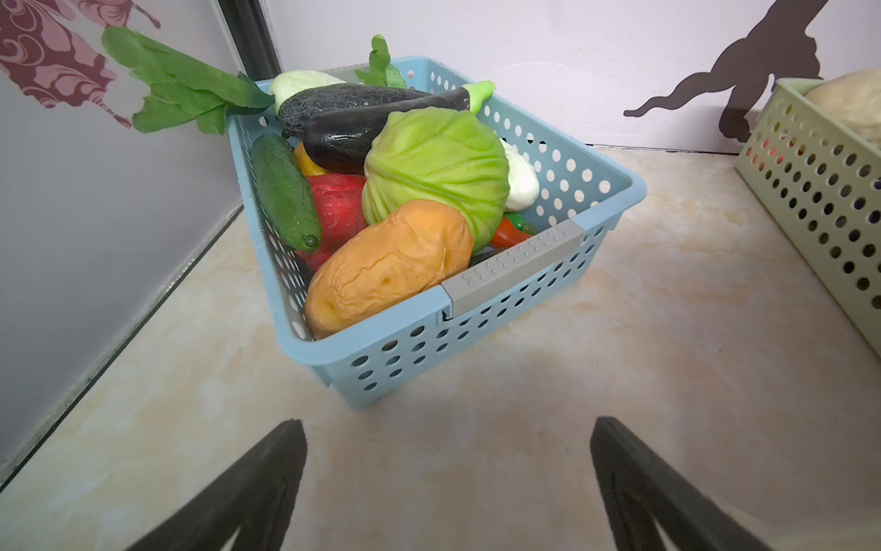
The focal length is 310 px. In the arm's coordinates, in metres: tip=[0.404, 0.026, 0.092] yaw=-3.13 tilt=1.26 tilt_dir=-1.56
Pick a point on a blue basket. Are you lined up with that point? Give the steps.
Blue basket: at (396, 352)
Where the gripper would land if lowered straight down: (443, 500)
Offset right in the picture ≈ -0.022 m
Offset up in the picture ≈ 0.048 m
Picture right, in the arm's axes = (cos(yaw), sin(yaw)) = (cos(-3.13), sin(-3.13)) = (-1.000, -0.012)
Picture up, in the arm's axes = (-sin(yaw), cos(yaw)) = (0.012, -1.000)
Move = offset right × picture right + offset up × picture up = -0.022 × (-1.000, -0.012) + 0.048 × (0.012, -1.000) = (0.023, -0.048) m
Goal = tip + move = (0.404, 0.026) + (0.023, -0.048) = (0.427, -0.022) m
Distance to move = √(0.023² + (-0.048)²) = 0.053 m
Lined up (within 0.02 m)? 0.053 ≥ 0.02, so no
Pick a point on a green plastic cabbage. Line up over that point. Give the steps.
Green plastic cabbage: at (436, 157)
Where the gripper would land if lowered straight down: (443, 500)
Offset right in the picture ≈ -0.001 m
Offset up in the picture ≈ 0.133 m
Picture right, in the arm's axes = (cos(yaw), sin(yaw)) = (cos(-3.13), sin(-3.13)) = (-1.000, -0.012)
Picture up, in the arm's axes = (-sin(yaw), cos(yaw)) = (0.012, -1.000)
Move = offset right × picture right + offset up × picture up = -0.001 × (-1.000, -0.012) + 0.133 × (0.012, -1.000) = (0.003, -0.133) m
Goal = tip + move = (0.404, 0.026) + (0.003, -0.133) = (0.407, -0.107) m
Distance to move = √(0.003² + (-0.133)²) = 0.133 m
Lined up before the move (within 0.02 m)? 0.133 ≥ 0.02, so no
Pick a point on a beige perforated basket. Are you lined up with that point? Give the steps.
Beige perforated basket: at (781, 165)
Where the gripper would land if lowered straight down: (443, 500)
Offset right in the picture ≈ 0.324 m
Offset up in the picture ≈ 0.230 m
Picture right, in the arm's axes = (cos(yaw), sin(yaw)) = (cos(-3.13), sin(-3.13)) = (-1.000, -0.012)
Picture up, in the arm's axes = (-sin(yaw), cos(yaw)) = (0.012, -1.000)
Move = offset right × picture right + offset up × picture up = 0.324 × (-1.000, -0.012) + 0.230 × (0.012, -1.000) = (-0.321, -0.234) m
Goal = tip + move = (0.404, 0.026) + (-0.321, -0.234) = (0.083, -0.208) m
Distance to move = √((-0.321)² + (-0.234)²) = 0.397 m
Lined up (within 0.02 m)? 0.397 ≥ 0.02, so no
